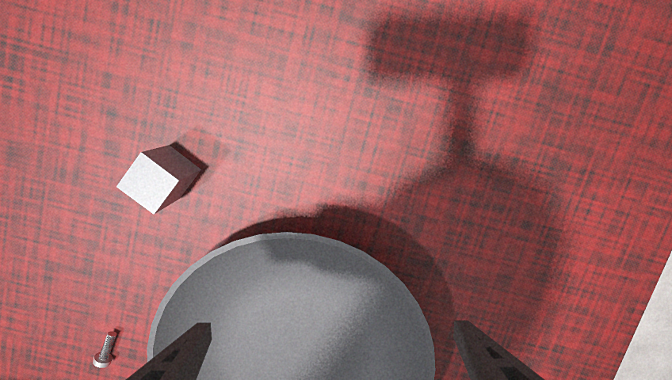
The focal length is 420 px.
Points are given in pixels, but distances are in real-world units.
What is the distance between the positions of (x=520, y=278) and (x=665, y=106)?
113mm

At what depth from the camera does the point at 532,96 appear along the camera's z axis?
0.699 ft

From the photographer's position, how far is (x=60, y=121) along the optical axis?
0.718ft

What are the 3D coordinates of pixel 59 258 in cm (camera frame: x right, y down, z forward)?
(-15.3, 3.8, 23.4)

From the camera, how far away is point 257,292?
23.3 centimetres

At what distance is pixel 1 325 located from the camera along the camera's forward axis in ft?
0.798

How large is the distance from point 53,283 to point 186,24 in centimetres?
16.0

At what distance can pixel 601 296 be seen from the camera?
0.235 m

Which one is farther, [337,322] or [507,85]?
[337,322]

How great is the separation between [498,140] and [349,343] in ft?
0.448

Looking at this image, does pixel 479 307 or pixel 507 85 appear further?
pixel 479 307

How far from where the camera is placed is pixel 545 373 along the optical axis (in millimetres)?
245

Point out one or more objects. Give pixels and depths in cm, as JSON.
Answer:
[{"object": "bowl", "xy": [297, 313], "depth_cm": 23.5}, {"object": "bolt", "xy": [105, 353], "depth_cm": 23.9}, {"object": "block", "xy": [158, 178], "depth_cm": 19.2}]

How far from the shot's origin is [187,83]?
214 mm

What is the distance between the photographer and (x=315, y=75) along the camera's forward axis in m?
0.212

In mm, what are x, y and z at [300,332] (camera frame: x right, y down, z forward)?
(-20, 80, 237)

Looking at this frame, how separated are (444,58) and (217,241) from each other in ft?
0.498

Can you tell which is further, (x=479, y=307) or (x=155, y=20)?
(x=479, y=307)
